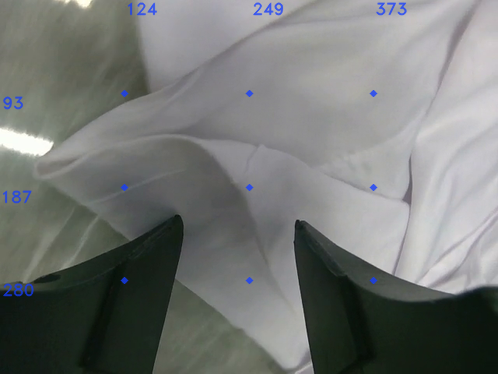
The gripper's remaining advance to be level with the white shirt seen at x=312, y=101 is 4.8 cm.
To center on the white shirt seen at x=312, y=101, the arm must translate right.
